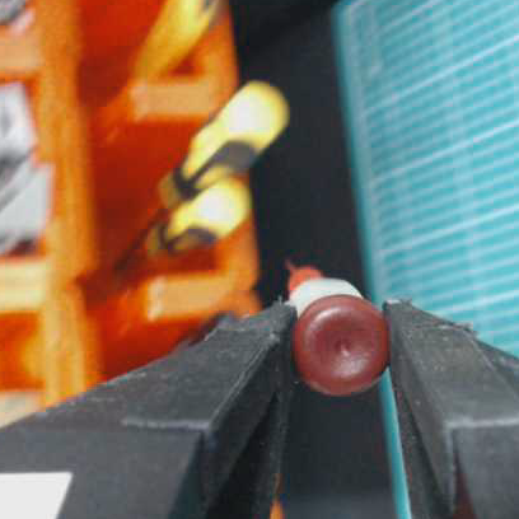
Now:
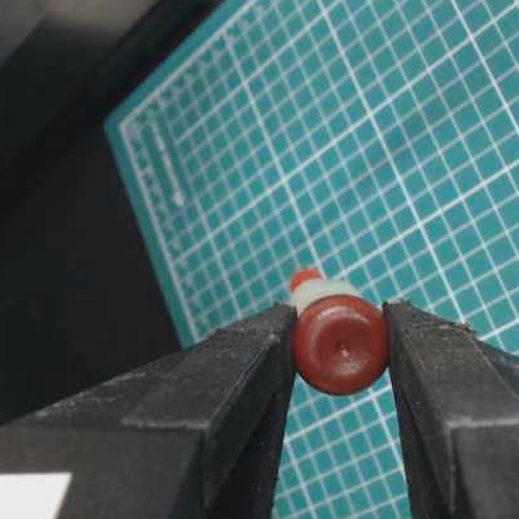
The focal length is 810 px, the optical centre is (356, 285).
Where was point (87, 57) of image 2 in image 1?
out of view
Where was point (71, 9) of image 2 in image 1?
out of view
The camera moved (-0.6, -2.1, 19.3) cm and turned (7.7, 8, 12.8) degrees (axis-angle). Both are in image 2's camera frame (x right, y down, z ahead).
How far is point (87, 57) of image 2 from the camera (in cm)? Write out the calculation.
Match in image 1: out of view, so can't triangulate
Estimated depth ~ 40.0 cm
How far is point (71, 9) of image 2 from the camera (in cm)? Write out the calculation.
Match in image 1: out of view, so can't triangulate
Estimated depth ~ 39.5 cm
